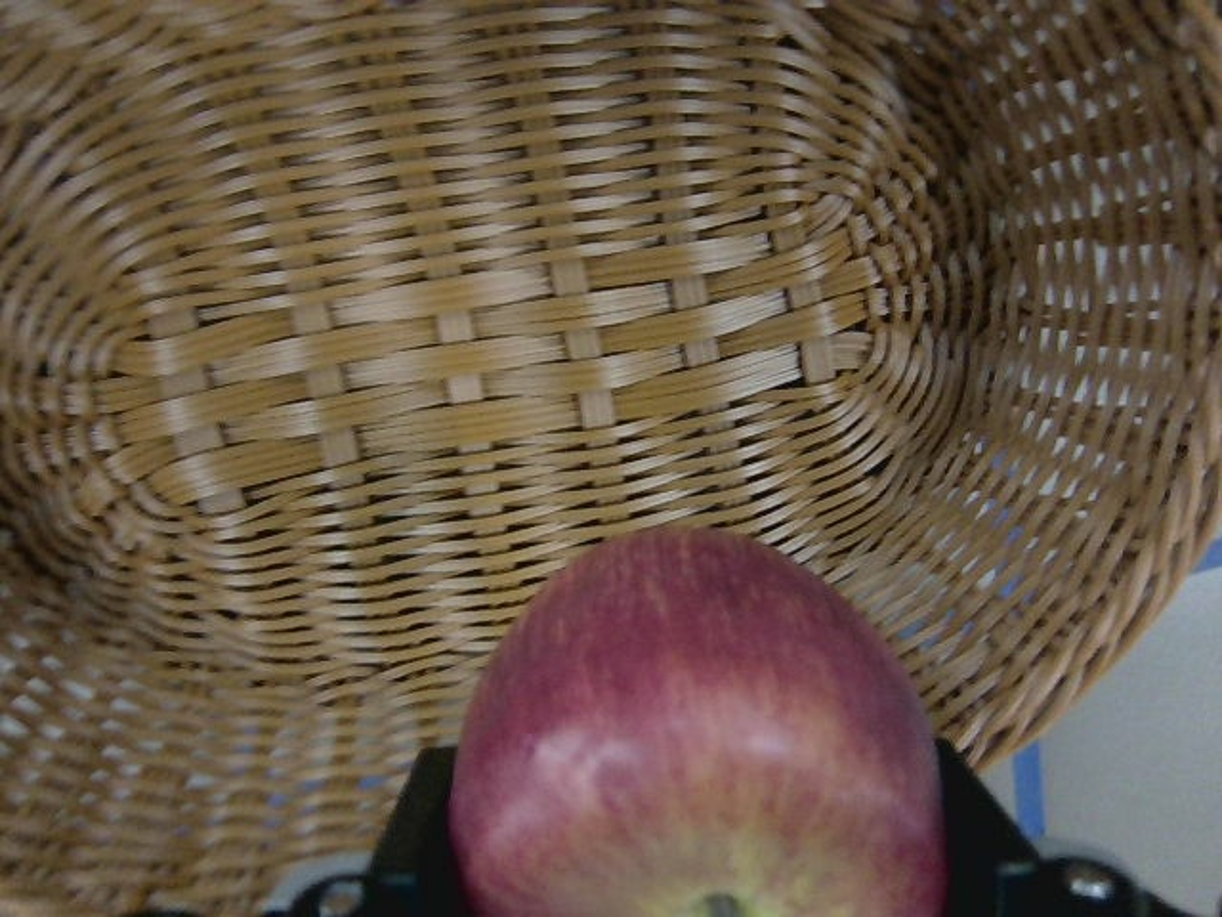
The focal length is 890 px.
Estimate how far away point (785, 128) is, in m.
0.233
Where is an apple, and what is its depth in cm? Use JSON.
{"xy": [697, 740], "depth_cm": 10.9}
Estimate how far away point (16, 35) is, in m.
0.188
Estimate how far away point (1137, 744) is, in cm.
30.8
